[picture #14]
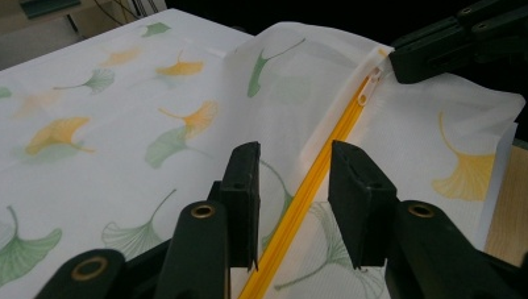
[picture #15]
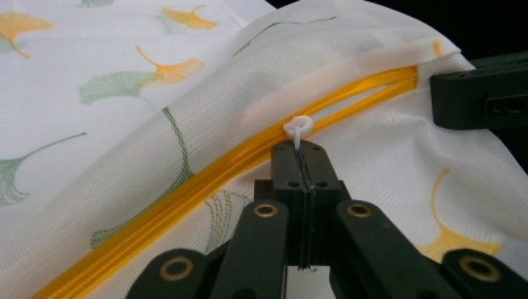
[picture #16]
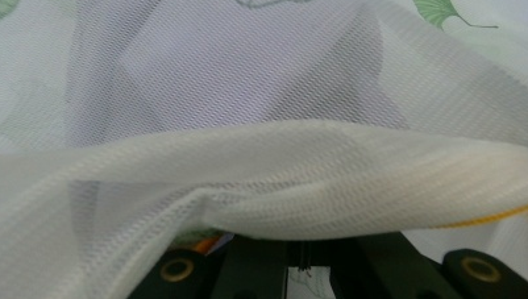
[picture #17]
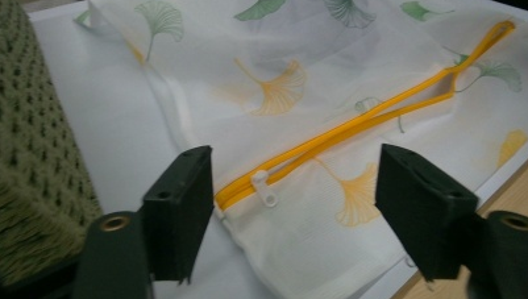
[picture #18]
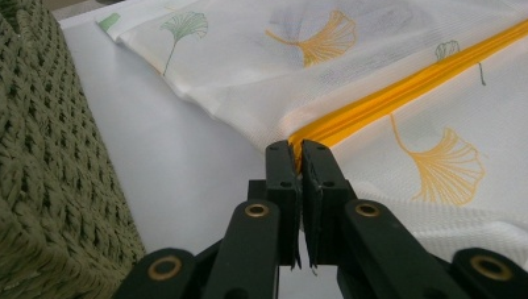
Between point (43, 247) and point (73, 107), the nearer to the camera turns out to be point (43, 247).
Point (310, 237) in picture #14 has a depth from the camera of 188 mm.
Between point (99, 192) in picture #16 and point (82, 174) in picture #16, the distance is 6 mm.
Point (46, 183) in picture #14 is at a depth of 221 mm.
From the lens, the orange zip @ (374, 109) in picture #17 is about 222 mm away.
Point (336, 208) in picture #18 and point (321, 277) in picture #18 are 83 mm apart.
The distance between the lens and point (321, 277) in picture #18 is 143 mm.
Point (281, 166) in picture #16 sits 75 mm from the camera.
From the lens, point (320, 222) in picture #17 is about 174 mm away.
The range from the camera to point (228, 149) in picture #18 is 203 mm.
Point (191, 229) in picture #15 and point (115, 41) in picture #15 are 195 mm apart.
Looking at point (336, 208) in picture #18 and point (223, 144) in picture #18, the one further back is point (223, 144) in picture #18.
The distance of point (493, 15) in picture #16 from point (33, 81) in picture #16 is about 300 mm.
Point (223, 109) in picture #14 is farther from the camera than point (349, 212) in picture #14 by 202 mm.
